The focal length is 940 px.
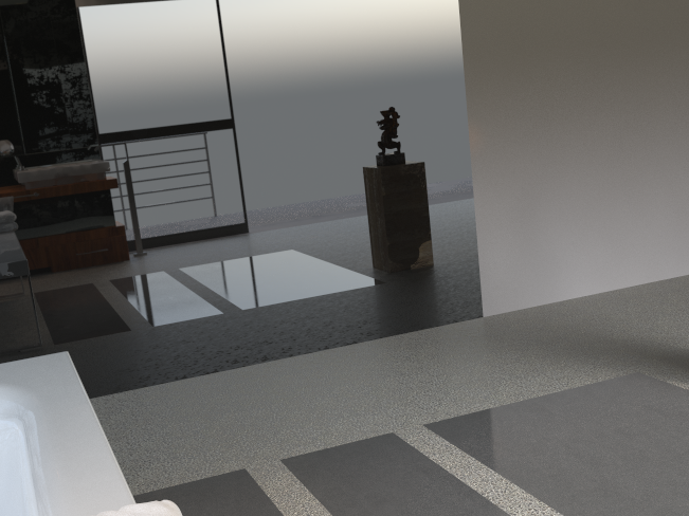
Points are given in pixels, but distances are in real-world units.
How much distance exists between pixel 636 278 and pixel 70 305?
2.98 metres

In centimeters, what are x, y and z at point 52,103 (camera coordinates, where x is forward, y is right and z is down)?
(392, -121, -64)

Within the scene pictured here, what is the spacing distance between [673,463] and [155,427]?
6.30 feet

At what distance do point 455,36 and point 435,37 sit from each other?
108 millimetres

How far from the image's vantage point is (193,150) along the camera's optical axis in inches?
164

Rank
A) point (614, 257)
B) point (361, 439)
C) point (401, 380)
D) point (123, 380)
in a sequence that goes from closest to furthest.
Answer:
point (361, 439), point (401, 380), point (123, 380), point (614, 257)

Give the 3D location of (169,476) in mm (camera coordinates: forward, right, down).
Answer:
(3127, -588, 736)

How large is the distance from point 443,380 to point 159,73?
1.78 metres

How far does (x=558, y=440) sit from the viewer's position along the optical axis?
308cm

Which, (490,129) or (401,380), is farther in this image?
(490,129)

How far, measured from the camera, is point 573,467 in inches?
112

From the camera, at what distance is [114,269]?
161 inches

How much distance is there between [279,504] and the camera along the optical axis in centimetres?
281

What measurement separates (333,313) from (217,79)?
1214mm

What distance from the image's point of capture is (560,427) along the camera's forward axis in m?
3.19

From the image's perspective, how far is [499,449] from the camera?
10.0ft

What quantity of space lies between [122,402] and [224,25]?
5.57 ft

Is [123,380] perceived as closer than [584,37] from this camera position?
Yes

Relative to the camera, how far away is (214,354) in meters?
4.30

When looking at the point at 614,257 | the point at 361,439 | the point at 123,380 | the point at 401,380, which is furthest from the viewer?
the point at 614,257

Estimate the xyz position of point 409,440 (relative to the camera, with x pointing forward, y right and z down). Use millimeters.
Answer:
(3220, 223, 631)

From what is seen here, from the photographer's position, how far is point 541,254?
488 centimetres
